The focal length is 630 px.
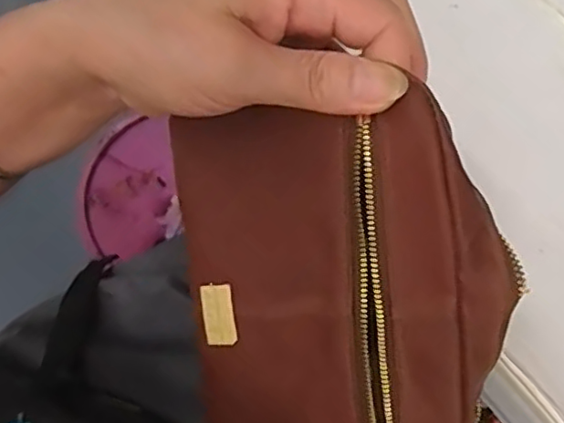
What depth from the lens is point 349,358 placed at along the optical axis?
247mm

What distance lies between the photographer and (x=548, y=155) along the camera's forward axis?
1.093 feet

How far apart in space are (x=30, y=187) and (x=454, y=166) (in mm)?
719

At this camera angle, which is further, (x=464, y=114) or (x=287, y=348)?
(x=464, y=114)

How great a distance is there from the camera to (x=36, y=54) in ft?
0.782

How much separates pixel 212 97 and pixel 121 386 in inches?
11.83

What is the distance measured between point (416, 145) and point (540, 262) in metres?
0.138

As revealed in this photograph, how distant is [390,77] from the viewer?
221 mm

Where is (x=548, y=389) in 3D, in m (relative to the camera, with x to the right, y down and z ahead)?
(0.134, 0.089, 0.304)

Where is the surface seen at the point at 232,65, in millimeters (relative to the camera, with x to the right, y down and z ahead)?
(-16, -48, 212)

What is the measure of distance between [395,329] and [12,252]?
28.86 inches

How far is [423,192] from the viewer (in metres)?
0.228

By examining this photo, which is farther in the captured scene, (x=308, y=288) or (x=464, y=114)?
(x=464, y=114)

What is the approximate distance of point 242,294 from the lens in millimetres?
259

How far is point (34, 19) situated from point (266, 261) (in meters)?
0.126

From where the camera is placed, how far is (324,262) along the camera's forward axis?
24.6 cm

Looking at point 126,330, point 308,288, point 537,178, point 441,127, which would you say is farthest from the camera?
point 126,330

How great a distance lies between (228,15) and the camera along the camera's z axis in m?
0.215

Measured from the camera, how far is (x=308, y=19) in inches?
8.99

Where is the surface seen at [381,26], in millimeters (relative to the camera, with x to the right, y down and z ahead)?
(36, -68, 231)

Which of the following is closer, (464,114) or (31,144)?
(31,144)

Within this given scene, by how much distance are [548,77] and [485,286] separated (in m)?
0.170

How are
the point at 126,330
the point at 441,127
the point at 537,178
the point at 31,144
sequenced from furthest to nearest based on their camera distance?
the point at 126,330 → the point at 537,178 → the point at 31,144 → the point at 441,127
